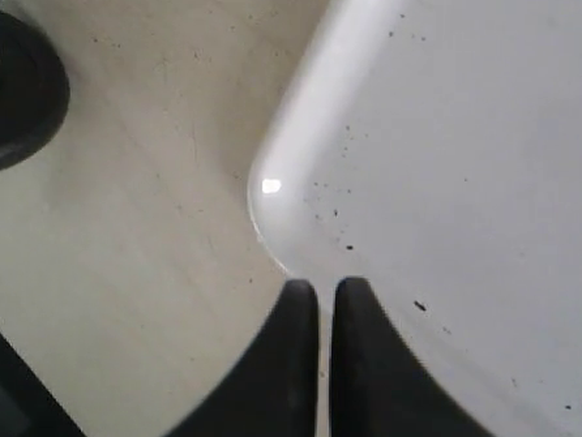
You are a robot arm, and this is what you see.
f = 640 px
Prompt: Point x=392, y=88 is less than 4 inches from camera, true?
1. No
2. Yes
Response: 1.

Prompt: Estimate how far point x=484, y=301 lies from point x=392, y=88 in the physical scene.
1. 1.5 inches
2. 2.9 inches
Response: 2.

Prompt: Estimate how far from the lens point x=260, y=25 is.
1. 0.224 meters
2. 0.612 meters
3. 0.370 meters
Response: 1.

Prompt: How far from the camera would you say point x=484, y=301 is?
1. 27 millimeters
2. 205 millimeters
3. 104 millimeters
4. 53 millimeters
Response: 2.

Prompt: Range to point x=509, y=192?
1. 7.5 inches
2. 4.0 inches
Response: 1.

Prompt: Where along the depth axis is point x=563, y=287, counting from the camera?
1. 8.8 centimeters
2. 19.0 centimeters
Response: 2.

